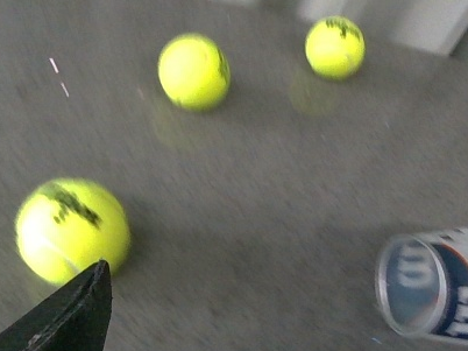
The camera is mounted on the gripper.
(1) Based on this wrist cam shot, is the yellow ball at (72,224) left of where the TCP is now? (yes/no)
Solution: Yes
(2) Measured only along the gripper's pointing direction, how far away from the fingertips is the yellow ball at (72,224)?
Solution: 15.1 cm
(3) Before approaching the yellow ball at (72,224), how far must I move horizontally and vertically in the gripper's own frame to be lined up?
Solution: 11.7 cm to the left; 9.0 cm down
